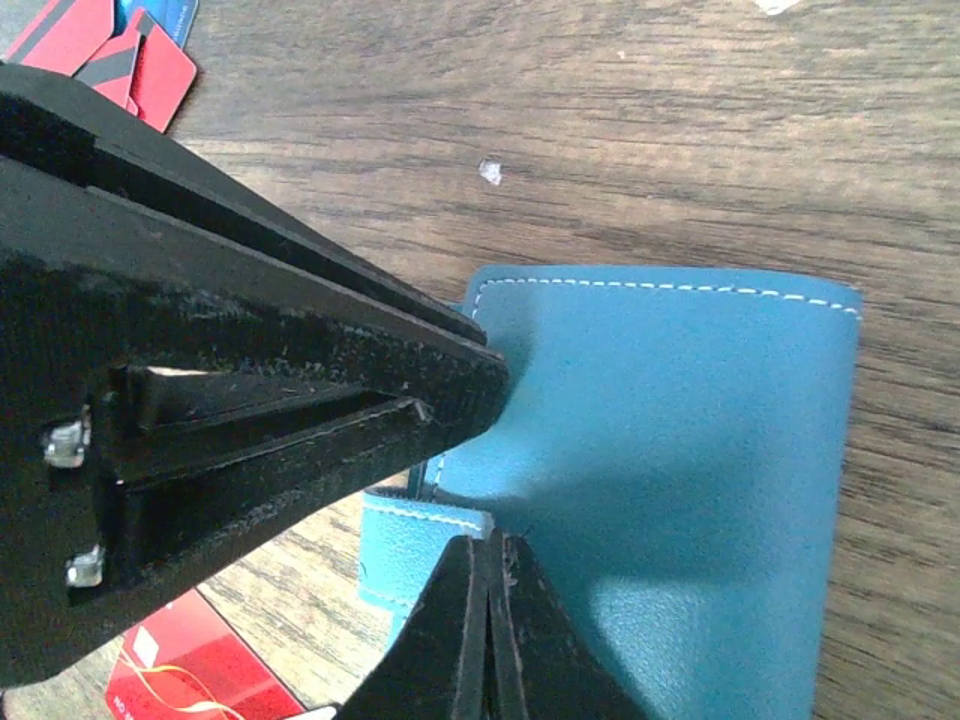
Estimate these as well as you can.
the depth at the red card at x=68, y=30? approx. 24.2 centimetres
What move in the plane perpendicular to the gripper's axis makes the tool tip face the red card at x=68, y=30 head-on? 17.5 centimetres left, 9.4 centimetres up
